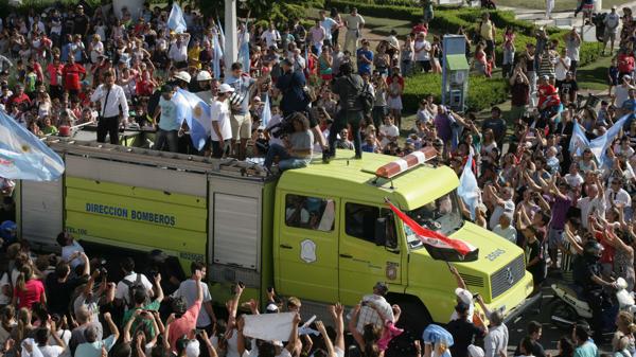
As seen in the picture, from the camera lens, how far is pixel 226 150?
1980 centimetres

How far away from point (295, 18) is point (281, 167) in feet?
69.0

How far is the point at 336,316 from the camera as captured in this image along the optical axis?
535 inches

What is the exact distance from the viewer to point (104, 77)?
21.1 metres

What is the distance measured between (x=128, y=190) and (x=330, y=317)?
351 centimetres

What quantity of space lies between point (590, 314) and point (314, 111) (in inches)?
208

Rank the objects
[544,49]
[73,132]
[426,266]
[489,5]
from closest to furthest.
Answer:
[426,266]
[73,132]
[544,49]
[489,5]

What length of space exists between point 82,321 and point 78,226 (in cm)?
387

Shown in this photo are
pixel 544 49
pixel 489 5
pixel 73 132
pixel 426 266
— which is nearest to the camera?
pixel 426 266

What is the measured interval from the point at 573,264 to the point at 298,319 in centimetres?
573

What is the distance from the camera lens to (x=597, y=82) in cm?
3359

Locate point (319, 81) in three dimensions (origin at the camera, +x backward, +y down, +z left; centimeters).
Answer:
(-3122, -246, -4)

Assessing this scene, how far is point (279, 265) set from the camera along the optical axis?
1703 cm

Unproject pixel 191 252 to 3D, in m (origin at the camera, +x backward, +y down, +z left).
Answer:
(-17.55, 1.05, 1.79)

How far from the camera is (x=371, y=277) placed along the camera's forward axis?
1650 cm

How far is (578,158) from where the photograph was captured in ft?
70.6

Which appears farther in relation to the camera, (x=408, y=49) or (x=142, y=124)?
(x=408, y=49)

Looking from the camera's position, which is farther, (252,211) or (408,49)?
(408,49)

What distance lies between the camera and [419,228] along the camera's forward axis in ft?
52.6

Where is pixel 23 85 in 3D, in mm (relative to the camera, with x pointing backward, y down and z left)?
(-30312, -2282, 7196)

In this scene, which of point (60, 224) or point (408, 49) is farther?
point (408, 49)

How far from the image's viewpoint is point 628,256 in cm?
1736

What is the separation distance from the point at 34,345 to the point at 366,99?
21.4 ft
